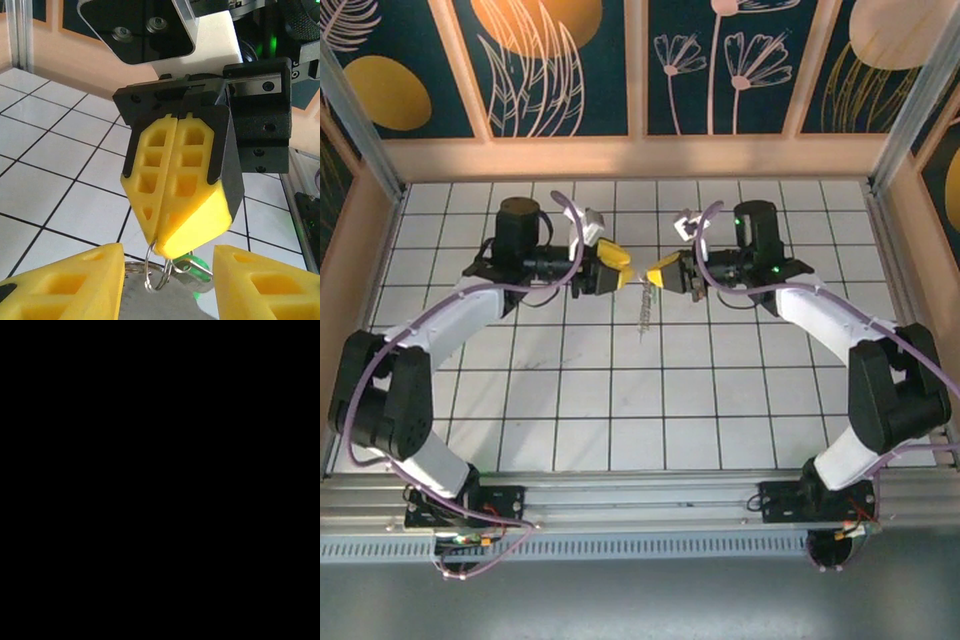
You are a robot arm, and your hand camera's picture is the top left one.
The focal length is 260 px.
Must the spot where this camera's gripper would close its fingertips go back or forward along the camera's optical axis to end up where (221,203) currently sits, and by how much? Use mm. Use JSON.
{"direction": "forward", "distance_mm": 21}

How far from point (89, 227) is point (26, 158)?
0.172m

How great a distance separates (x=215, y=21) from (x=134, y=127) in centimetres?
6.6

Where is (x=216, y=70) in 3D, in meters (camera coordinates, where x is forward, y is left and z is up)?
(0.152, -0.033, 0.052)

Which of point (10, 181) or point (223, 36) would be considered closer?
point (223, 36)

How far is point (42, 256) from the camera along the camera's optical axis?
32.2 centimetres

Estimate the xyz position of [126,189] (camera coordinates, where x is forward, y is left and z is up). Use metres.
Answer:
(0.127, 0.016, -0.014)

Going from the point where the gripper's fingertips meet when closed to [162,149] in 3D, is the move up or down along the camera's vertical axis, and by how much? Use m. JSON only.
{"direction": "up", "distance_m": 0.040}

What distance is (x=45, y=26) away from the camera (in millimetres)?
671

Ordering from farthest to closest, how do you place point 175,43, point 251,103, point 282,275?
point 251,103 → point 175,43 → point 282,275

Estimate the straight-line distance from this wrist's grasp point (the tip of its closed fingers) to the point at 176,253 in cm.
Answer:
2.4

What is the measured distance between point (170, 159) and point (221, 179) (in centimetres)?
2.6

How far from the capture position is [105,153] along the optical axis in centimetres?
50.3

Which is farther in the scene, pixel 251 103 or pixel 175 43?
pixel 251 103

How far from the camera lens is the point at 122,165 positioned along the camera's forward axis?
1.606ft

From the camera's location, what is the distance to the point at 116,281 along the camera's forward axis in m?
0.083

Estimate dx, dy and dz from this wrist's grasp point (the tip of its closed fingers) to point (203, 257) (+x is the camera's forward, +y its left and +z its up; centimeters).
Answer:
(28.9, -6.0, -10.7)

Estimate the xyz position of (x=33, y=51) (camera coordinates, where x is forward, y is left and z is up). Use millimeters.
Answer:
(712, 340, 292)

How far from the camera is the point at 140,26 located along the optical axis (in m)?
0.115

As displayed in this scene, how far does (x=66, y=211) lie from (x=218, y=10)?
1.117 feet

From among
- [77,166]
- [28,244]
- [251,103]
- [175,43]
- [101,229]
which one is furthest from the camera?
[77,166]

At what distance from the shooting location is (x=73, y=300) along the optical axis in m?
0.059

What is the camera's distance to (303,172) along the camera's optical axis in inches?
25.52

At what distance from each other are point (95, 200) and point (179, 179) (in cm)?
31.4

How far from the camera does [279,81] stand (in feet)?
0.439

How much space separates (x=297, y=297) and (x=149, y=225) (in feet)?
0.219
